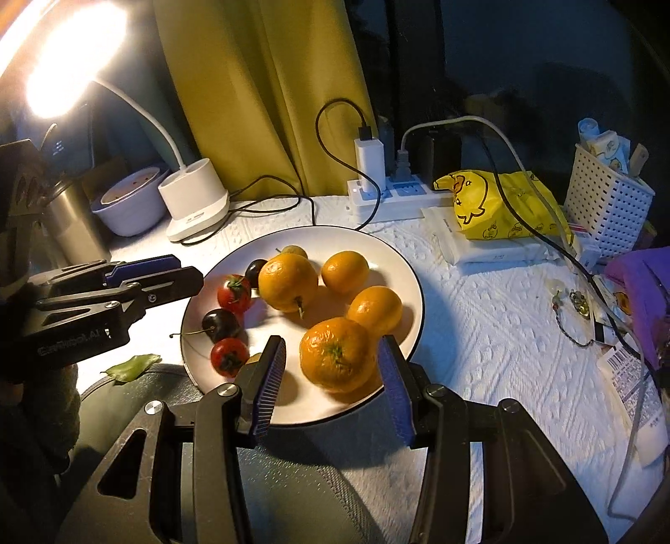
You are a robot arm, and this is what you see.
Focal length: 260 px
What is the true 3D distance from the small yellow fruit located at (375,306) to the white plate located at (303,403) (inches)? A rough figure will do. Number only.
3
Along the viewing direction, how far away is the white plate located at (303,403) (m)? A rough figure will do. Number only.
0.14
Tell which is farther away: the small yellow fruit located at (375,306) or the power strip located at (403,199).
power strip
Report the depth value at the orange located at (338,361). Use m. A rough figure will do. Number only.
0.13
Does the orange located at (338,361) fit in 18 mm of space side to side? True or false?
false
